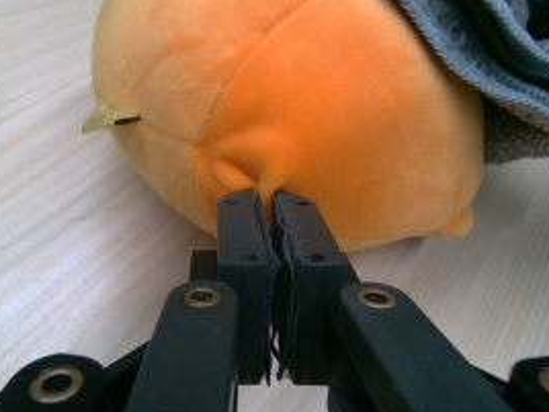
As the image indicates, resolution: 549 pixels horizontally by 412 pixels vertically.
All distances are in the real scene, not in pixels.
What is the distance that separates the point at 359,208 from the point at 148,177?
0.203ft

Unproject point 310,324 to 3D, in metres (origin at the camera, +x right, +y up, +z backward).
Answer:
(0.006, -0.021, -0.079)

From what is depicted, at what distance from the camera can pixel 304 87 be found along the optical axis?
0.12 meters

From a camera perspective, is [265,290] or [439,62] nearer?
[265,290]

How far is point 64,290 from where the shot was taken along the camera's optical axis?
14.6cm

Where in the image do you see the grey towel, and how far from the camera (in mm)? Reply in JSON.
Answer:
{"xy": [531, 66], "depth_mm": 130}

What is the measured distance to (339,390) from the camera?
0.08 m

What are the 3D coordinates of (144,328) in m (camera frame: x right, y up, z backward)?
(-0.044, -0.041, -0.145)

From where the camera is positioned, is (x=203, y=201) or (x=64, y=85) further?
(x=64, y=85)

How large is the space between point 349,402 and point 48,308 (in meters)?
0.11

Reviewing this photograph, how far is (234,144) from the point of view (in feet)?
0.34

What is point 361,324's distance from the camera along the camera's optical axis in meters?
0.07

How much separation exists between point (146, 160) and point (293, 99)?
0.145ft

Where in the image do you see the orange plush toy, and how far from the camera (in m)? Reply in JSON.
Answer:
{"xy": [283, 85], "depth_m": 0.116}

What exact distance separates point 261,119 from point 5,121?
148 mm

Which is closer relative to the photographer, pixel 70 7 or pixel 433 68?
pixel 433 68

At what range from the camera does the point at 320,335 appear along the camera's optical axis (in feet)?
0.26

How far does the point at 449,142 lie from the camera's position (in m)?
0.13

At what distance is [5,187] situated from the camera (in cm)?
16.6
